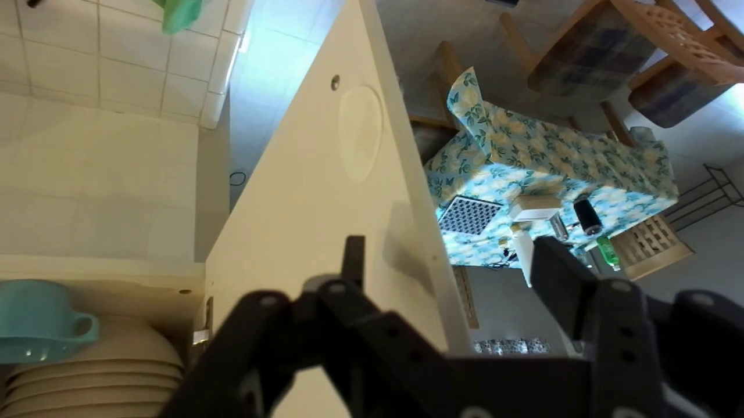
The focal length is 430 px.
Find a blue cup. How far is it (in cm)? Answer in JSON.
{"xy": [35, 316], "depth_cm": 41.3}
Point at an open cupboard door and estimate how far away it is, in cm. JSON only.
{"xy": [308, 198], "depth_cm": 26.2}
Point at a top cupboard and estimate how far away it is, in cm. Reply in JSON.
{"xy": [105, 269], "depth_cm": 45.6}
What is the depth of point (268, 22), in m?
1.88
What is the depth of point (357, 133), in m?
0.21
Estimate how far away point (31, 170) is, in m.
0.77
